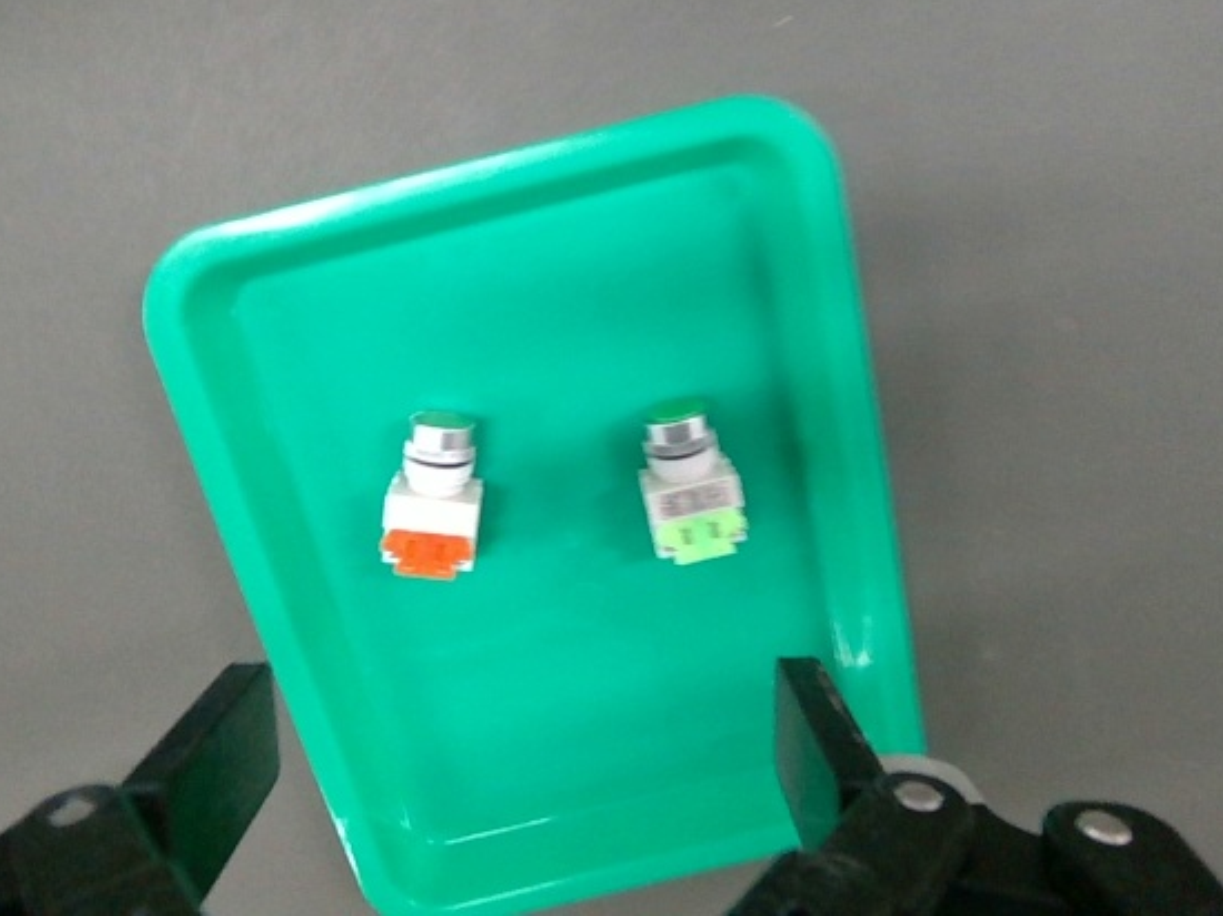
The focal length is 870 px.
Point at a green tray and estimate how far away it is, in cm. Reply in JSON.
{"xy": [539, 732], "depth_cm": 40.5}
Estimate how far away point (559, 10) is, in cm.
32.4
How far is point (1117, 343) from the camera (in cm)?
37.1
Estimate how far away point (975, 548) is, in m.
0.39
